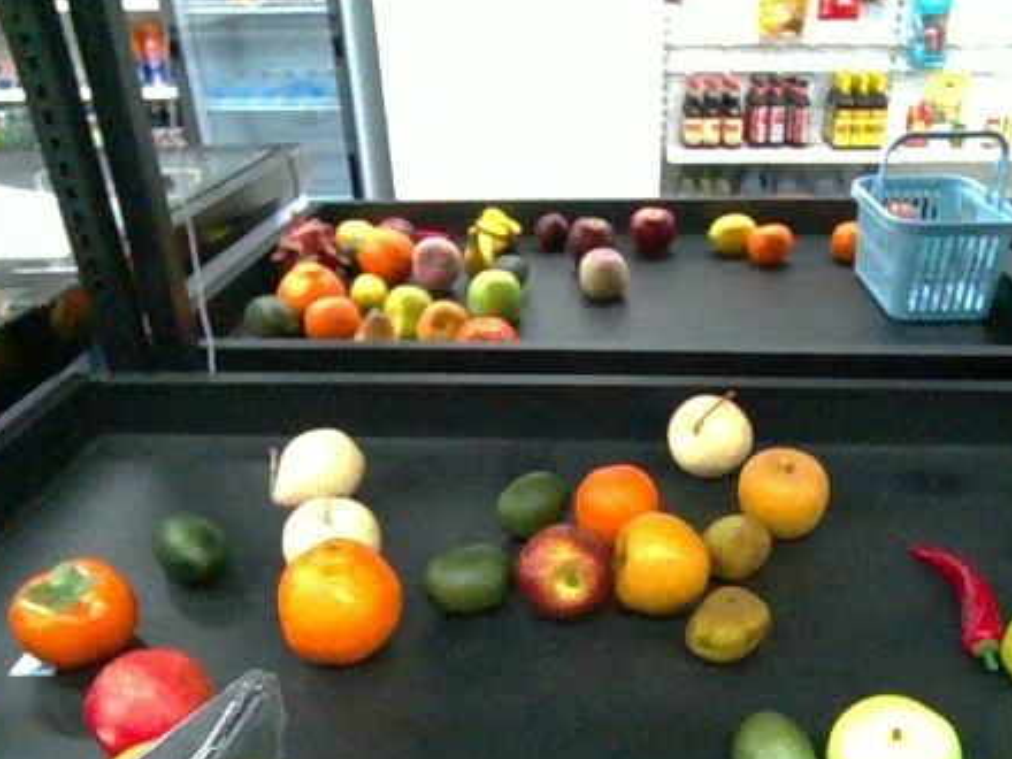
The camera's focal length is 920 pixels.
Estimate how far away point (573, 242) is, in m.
1.72
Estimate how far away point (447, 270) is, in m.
1.60
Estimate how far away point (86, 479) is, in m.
1.00
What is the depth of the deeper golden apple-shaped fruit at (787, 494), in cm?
90.0
